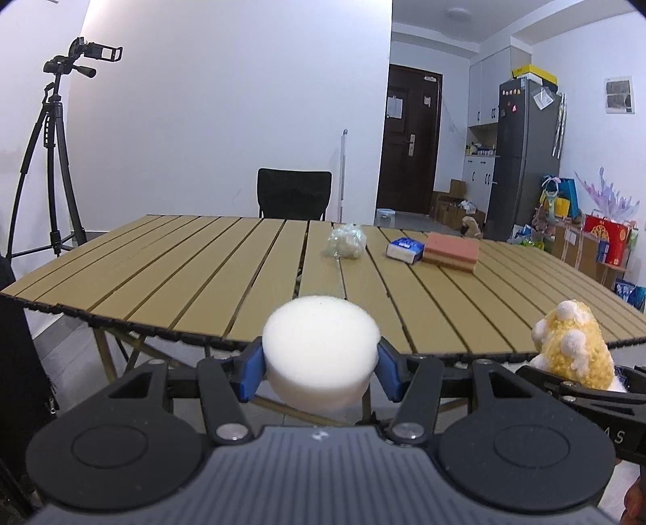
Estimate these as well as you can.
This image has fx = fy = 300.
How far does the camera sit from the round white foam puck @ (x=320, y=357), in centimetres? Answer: Estimated at 12.1 cm.
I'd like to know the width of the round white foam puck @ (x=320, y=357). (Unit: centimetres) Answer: Just about 4.9 cm.
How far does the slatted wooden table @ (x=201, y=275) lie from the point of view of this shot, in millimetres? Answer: 400 mm.
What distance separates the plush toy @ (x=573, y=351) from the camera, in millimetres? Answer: Somewhere near 127 mm.
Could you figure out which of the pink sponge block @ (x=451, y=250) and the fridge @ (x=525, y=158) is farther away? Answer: The fridge, by depth.
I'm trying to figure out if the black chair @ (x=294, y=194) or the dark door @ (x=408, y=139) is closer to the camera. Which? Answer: The nearer one is the black chair.
